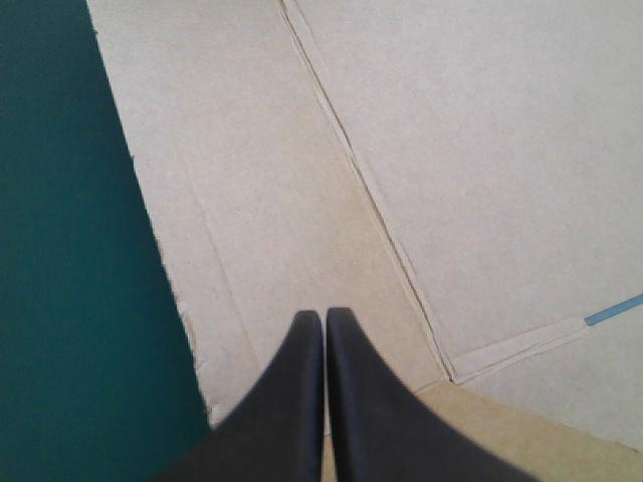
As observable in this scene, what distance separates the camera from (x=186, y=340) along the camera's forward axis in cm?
22.1

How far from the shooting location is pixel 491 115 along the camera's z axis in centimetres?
23.7

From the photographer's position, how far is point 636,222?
0.215 meters

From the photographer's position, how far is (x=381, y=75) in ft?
0.821

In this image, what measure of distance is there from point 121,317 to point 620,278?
0.710 feet

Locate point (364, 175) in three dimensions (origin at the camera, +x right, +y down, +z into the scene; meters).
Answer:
(0.022, -0.019, 0.234)

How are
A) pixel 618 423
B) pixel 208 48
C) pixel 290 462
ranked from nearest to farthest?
pixel 290 462 < pixel 618 423 < pixel 208 48

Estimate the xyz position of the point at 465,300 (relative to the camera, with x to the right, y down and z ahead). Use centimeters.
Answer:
(6.3, 3.6, 21.2)

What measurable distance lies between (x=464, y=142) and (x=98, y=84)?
0.631 ft

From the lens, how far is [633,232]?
0.214 metres

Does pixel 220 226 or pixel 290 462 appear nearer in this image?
pixel 290 462

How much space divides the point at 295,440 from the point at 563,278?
7.03 inches

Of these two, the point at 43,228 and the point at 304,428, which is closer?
the point at 304,428

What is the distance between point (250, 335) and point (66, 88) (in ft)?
0.561

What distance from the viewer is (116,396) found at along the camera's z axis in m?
0.216

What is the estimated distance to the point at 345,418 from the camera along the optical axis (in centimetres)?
7.2

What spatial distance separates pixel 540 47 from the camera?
0.246m

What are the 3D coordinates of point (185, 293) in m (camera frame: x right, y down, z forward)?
(-0.055, 0.032, 0.207)

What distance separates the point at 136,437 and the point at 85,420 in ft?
0.078

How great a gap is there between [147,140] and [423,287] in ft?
0.466

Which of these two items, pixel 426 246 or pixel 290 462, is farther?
pixel 426 246

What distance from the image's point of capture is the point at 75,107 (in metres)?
0.264

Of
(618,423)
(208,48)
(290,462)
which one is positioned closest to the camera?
(290,462)
